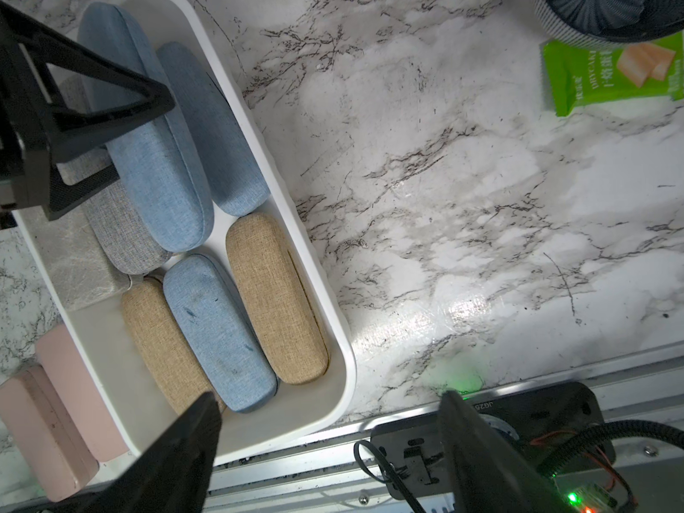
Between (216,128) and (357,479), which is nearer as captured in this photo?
(216,128)

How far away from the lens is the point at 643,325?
25.0cm

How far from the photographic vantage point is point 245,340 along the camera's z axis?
0.284 m

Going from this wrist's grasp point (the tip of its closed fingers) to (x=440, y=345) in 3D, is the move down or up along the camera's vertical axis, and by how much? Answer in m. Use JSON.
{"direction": "down", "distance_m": 0.030}

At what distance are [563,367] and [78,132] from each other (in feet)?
1.245

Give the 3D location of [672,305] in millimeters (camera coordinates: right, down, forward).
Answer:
(267, 37, 245)

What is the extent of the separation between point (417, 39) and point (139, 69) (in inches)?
8.51

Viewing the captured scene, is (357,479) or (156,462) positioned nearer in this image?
(156,462)

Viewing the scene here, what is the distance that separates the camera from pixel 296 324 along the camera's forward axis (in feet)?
0.858

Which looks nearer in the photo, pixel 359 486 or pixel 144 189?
pixel 144 189

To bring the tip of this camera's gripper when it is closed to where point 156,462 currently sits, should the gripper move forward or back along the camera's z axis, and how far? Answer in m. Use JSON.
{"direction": "back", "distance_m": 0.029}

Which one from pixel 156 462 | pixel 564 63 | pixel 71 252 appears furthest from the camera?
pixel 71 252

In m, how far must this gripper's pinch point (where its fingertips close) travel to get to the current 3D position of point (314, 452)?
0.271

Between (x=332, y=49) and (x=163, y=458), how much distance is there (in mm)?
295

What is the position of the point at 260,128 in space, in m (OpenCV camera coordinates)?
(-0.081, -0.119, 0.280)

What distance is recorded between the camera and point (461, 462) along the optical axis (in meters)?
0.084

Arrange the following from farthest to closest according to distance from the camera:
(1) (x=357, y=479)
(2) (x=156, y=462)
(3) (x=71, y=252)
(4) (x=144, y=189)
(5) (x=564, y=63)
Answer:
1. (1) (x=357, y=479)
2. (3) (x=71, y=252)
3. (5) (x=564, y=63)
4. (4) (x=144, y=189)
5. (2) (x=156, y=462)

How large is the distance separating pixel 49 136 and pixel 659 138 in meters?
0.390

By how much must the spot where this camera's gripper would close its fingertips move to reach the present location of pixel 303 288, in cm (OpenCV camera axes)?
(-3.4, -2.0, 17.7)

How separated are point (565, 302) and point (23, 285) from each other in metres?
0.618

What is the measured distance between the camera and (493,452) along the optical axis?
0.247 ft

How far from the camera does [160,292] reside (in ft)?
0.967

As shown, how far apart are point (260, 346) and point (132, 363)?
0.140 meters

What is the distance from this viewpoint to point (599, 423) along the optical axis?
249mm

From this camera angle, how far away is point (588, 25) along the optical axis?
21.2 cm

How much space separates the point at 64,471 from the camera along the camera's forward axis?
35.6cm

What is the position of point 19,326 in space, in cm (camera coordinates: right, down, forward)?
(-43.2, 8.8, 36.7)
